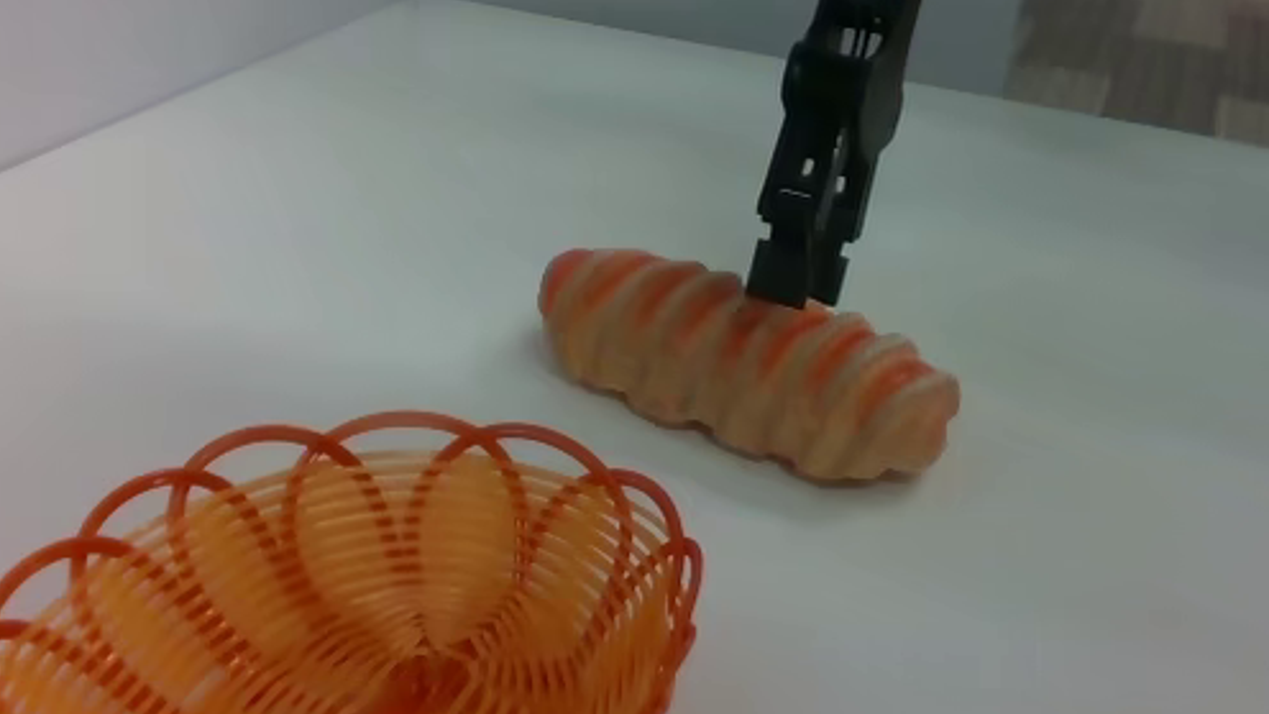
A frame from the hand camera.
### How far does the camera sit from the bread at (827, 397)?
about 44.6 cm

### Check whether the width of the bread at (827, 397) is under 2 cm.
no

### Guess the length of the bread at (827, 397).
about 13.5 cm

